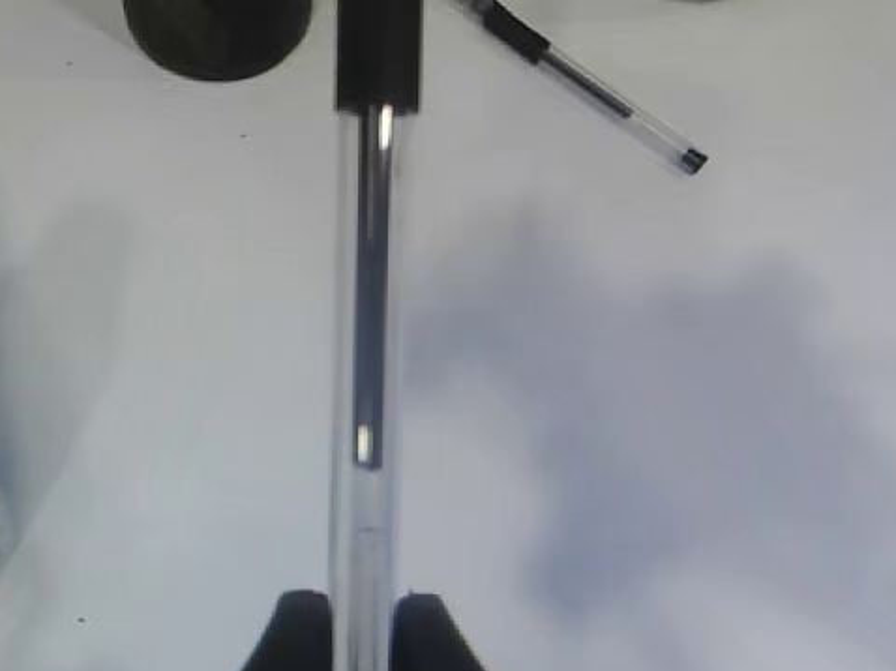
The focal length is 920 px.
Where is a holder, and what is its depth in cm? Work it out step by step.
Position in the image: (216, 34)
Edge pixels: (134, 41), (300, 41)
Apparent size = 300 - 134 = 166 px
True size ~ 6.9 cm
Distance from the camera = focal length * true size / apparent size = 920 * 6.9 / 166 = 38.2 cm
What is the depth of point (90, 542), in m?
0.33
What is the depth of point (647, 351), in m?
0.36
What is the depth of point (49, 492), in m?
0.33
